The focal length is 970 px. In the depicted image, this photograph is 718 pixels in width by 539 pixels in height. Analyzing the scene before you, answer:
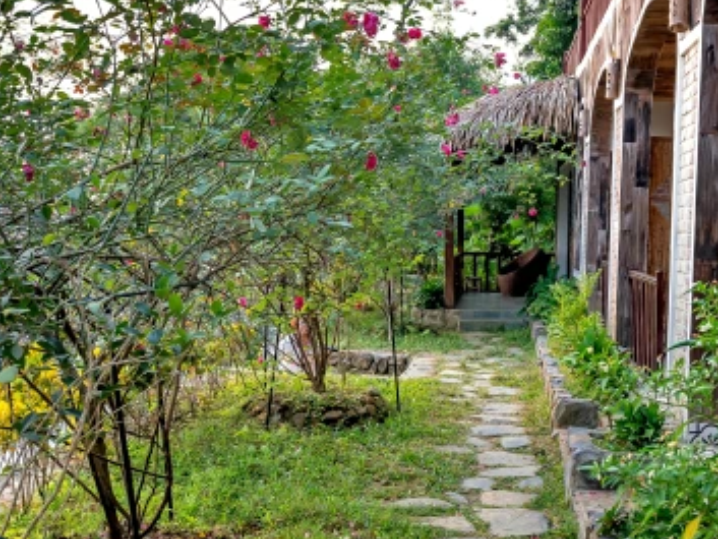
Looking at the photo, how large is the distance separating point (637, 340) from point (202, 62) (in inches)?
199

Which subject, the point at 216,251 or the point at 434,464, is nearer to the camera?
the point at 216,251

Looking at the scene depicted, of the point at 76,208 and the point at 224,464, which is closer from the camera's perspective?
the point at 76,208

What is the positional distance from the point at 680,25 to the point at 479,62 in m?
13.4

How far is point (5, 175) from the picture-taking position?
7.82ft

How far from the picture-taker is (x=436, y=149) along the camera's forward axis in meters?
9.50

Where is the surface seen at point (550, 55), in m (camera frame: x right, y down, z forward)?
(4.21, -4.68, 21.02)

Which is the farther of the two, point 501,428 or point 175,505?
point 501,428

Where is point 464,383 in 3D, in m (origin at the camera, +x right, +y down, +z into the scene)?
(1.00, 1.07, 9.02)

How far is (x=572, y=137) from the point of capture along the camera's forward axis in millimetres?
13116

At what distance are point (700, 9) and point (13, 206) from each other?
11.9ft

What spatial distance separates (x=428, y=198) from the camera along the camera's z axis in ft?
30.0

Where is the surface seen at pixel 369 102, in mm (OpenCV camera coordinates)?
(46, -642, 3763)

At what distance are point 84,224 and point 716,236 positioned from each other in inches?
130

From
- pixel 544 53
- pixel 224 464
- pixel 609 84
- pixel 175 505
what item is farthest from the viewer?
pixel 544 53

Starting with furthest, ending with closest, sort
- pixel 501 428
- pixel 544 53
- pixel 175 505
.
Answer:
pixel 544 53, pixel 501 428, pixel 175 505

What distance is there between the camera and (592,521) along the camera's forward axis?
12.4 feet

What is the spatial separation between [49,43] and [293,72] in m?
0.70

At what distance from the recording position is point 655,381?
7.19 ft

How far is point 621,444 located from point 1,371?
328cm

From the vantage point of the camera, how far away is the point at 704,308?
2071mm

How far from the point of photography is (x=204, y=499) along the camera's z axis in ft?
16.1

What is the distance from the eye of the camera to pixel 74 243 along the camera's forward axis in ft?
7.53
